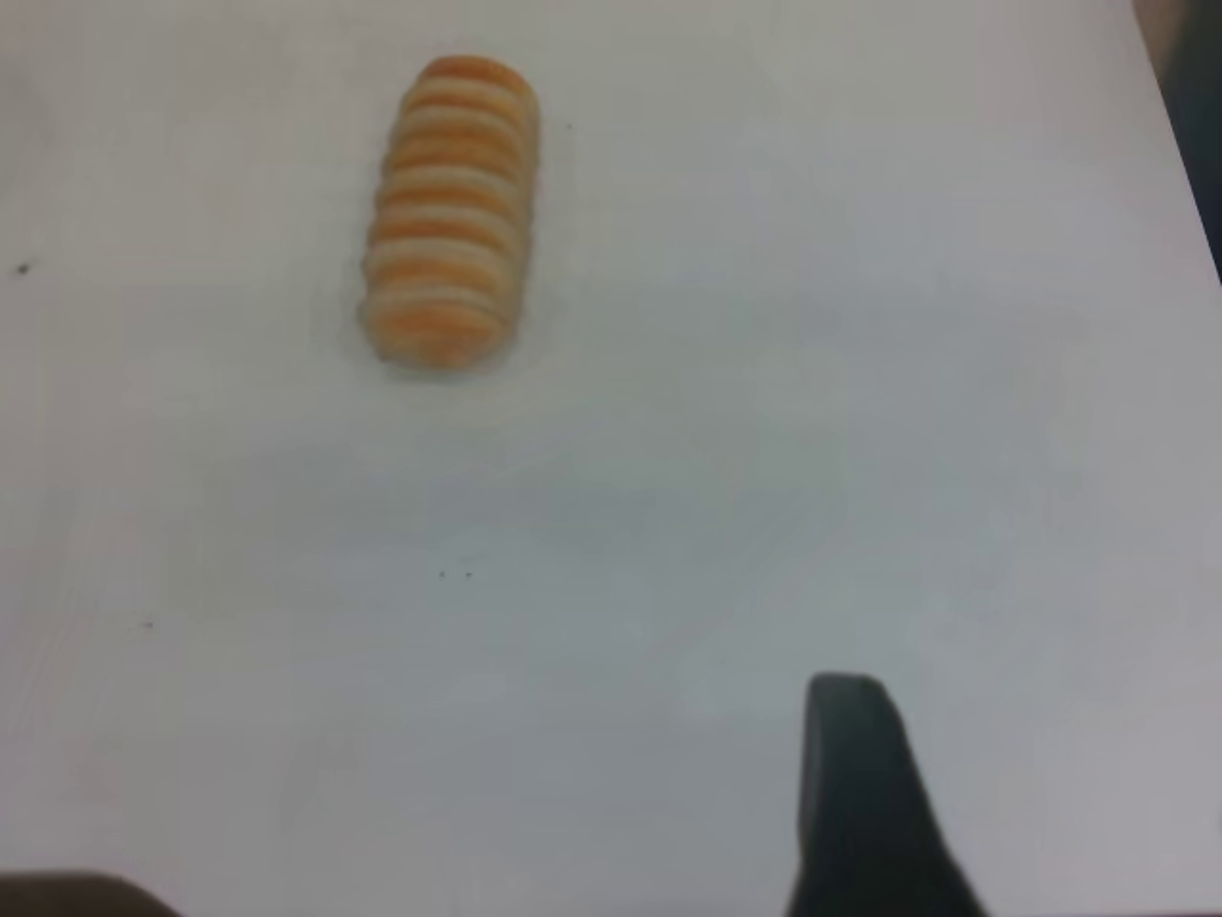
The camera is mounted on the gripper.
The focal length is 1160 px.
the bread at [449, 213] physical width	6 centimeters
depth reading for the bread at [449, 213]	46 centimeters
